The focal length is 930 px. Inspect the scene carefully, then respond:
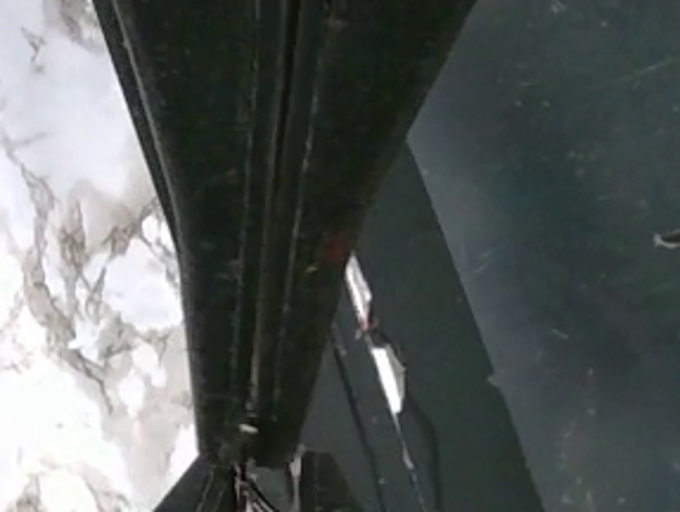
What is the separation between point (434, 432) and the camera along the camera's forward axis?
503mm

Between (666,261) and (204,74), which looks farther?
(666,261)

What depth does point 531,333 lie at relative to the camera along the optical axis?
1.743 feet

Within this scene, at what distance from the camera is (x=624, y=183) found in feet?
1.888

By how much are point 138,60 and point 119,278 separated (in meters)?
0.452

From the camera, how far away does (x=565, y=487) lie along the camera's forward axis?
496mm

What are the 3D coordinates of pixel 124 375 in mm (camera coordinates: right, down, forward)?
(-118, 66, 503)

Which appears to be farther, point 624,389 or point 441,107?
point 441,107

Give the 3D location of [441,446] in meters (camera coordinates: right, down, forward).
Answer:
(0.055, 0.104, 0.500)

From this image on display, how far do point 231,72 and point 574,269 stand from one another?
486mm

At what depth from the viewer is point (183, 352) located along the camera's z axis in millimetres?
511

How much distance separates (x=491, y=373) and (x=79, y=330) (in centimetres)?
23.1

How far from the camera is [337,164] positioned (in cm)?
9.4

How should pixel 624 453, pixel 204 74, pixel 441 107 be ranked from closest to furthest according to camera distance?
pixel 204 74, pixel 624 453, pixel 441 107

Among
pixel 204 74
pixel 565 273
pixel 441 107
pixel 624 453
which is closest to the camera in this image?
pixel 204 74

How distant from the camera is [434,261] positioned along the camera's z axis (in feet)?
1.785

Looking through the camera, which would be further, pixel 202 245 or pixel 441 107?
pixel 441 107

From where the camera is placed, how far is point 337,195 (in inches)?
3.78

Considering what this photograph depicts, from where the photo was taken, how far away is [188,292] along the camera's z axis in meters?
0.102

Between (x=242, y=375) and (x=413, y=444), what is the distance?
0.403 meters

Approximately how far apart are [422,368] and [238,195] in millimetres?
431

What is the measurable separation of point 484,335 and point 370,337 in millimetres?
65

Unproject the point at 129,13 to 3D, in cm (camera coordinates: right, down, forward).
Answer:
(-1.9, -2.1, 8.4)
